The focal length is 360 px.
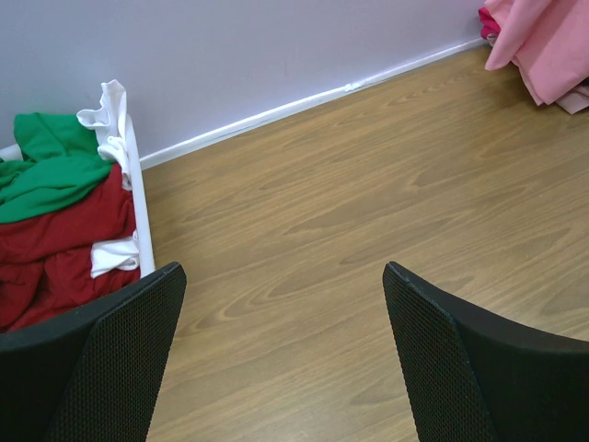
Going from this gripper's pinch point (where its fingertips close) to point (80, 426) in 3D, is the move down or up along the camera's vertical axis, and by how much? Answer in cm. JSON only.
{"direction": "down", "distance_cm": 2.6}

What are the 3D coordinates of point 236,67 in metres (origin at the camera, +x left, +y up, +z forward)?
(0.097, 0.252, 0.573)

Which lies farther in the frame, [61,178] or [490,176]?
[490,176]

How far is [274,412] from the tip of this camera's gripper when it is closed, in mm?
269

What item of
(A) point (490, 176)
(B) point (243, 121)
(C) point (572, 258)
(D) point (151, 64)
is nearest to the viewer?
(C) point (572, 258)

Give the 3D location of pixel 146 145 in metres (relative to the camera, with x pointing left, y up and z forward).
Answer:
(0.261, 0.138, 0.622)

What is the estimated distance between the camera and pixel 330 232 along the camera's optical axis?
0.473 metres

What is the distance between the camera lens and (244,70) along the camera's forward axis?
22.85 inches

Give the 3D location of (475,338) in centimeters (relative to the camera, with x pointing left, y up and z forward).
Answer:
(-3.7, -2.3, 7.4)

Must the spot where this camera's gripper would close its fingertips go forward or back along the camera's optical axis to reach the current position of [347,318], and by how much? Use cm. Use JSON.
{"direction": "forward", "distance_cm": 25.4}

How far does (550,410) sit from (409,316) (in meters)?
0.062

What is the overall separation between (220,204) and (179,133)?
18.4 cm

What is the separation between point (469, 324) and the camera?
81 mm

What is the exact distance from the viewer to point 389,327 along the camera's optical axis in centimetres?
39.0

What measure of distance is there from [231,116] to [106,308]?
0.584m

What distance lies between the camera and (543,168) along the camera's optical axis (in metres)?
0.477

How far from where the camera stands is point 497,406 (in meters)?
0.065

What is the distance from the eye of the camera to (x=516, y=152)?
0.500 m

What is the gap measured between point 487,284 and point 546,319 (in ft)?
0.207

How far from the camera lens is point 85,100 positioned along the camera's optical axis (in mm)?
536

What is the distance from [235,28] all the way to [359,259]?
382 millimetres

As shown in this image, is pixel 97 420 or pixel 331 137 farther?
pixel 331 137

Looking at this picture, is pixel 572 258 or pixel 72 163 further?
pixel 72 163

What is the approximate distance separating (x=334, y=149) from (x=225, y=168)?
0.175 metres

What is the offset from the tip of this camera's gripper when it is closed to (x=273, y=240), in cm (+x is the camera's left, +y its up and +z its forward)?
(2.4, -0.2, 33.1)

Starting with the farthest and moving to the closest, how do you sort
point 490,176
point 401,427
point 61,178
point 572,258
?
point 490,176
point 61,178
point 572,258
point 401,427

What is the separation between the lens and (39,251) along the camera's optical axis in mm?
421
